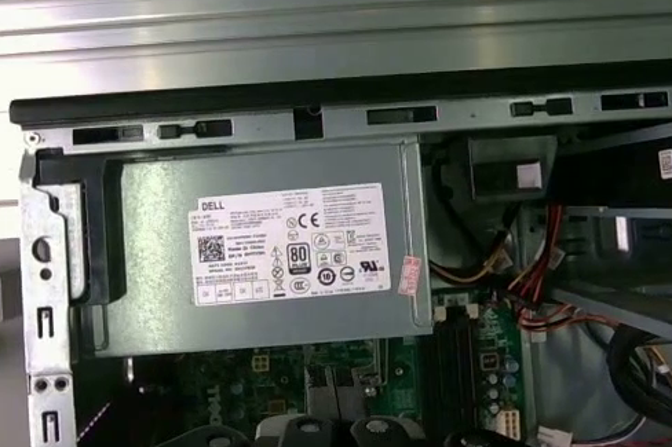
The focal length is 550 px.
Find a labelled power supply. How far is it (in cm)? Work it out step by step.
Location: (267, 246)
Opposite edges: (124, 259), (424, 235)
Size in the image = sqrt((424 - 124)^2 + (259 - 235)^2) = 301 px
True size: about 11.9 cm
Distance = focal length * true size / size in the image = 550 * 11.9 / 301 = 21.7 cm
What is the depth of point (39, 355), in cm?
19.8
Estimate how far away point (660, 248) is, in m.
0.363
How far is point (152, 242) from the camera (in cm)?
21.4
